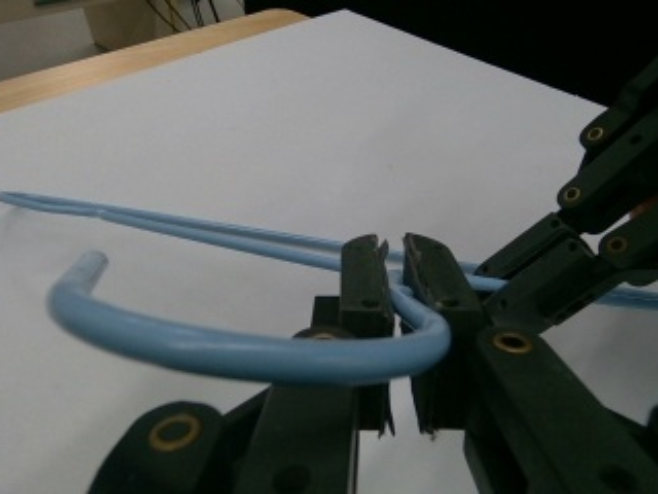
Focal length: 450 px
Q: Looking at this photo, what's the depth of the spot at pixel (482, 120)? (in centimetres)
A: 34.1
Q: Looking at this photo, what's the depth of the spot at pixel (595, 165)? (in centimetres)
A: 14.4
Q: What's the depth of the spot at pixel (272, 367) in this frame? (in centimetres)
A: 6.2
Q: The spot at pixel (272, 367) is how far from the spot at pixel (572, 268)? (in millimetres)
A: 91
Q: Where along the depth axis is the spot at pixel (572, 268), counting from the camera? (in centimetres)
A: 11.6
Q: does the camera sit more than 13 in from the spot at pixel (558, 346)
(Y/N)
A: N
